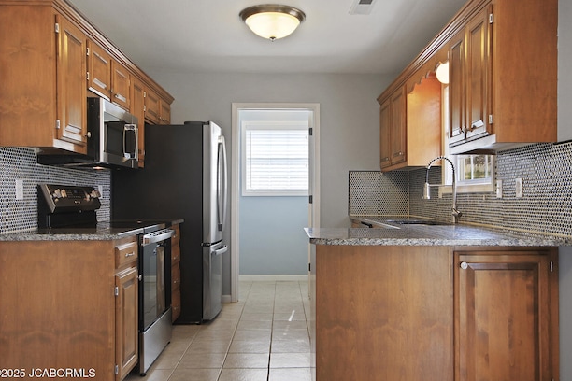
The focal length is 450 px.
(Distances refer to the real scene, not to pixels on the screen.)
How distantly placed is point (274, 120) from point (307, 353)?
139 inches

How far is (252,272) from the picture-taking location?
19.6 ft

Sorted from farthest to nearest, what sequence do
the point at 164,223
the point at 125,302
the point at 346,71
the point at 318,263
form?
1. the point at 346,71
2. the point at 164,223
3. the point at 125,302
4. the point at 318,263

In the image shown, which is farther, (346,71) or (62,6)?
(346,71)

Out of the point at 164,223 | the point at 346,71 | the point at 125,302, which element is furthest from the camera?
the point at 346,71

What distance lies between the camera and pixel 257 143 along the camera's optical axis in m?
6.03

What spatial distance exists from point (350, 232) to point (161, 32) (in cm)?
238

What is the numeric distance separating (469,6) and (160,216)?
9.43ft

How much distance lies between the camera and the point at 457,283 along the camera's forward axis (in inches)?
83.7

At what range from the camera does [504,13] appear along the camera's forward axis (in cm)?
225

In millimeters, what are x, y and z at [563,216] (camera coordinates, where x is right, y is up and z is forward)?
(1362, -126, 2180)

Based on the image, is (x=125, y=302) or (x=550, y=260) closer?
(x=550, y=260)

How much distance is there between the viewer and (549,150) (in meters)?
2.31

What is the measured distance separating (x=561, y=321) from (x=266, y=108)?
11.3 ft

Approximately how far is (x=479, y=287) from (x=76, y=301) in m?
2.06

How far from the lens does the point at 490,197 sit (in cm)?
296

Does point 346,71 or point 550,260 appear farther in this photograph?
point 346,71

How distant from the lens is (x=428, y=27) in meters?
3.53

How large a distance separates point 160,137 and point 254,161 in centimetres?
219

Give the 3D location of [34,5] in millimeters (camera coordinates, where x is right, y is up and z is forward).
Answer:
(-1347, 992, 2399)

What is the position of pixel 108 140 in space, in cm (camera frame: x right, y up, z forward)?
(-119, 34, 301)

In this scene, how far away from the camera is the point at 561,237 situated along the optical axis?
6.97 ft

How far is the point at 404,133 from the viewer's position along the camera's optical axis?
12.9 feet
